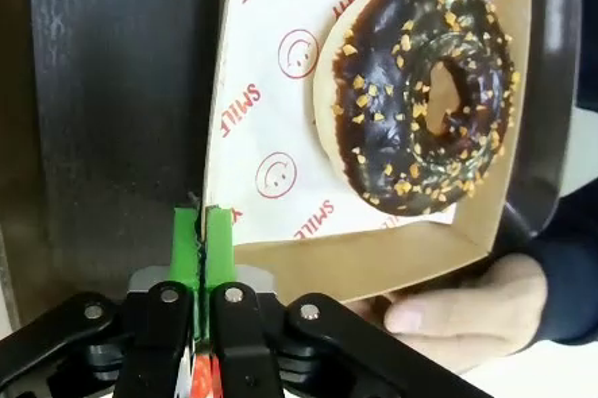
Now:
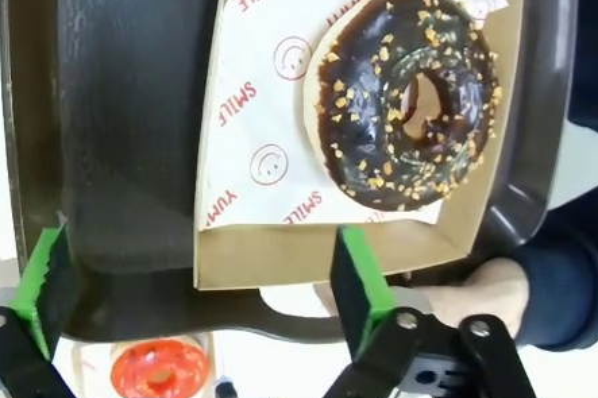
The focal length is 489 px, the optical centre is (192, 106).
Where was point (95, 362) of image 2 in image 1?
hidden
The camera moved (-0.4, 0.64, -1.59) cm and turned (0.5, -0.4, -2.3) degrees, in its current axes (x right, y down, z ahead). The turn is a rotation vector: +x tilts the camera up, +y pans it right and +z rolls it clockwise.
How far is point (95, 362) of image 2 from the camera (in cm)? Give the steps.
Same point in image 1: hidden, so can't triangulate
Depth ≈ 41.7 cm
